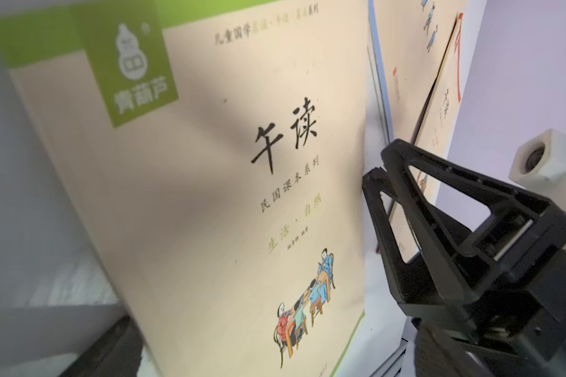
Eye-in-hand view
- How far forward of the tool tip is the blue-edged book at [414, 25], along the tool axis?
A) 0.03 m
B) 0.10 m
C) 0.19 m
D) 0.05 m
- C)
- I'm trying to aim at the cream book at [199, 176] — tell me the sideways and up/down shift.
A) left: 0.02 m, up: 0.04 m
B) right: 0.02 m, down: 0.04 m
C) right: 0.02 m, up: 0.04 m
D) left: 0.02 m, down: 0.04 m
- A)
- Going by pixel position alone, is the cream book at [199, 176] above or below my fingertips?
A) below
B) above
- B)
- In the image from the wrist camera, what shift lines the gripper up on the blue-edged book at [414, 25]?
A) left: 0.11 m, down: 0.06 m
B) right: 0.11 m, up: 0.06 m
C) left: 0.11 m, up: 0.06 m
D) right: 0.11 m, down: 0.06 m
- B)
